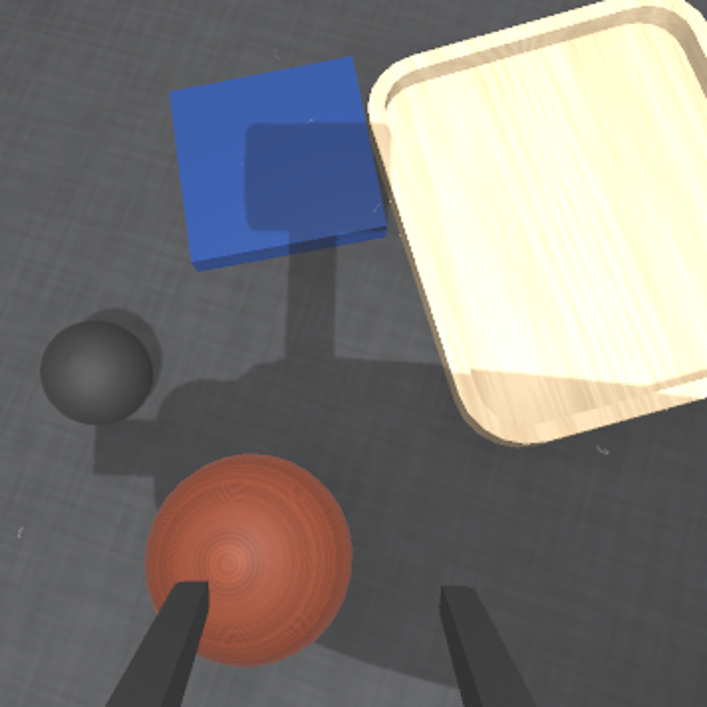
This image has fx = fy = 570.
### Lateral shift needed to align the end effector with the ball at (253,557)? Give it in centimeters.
2.0 cm left.

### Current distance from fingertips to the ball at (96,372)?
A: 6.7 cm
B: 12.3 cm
B

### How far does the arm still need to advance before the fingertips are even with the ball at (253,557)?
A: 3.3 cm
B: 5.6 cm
A

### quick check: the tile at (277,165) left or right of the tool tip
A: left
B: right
A

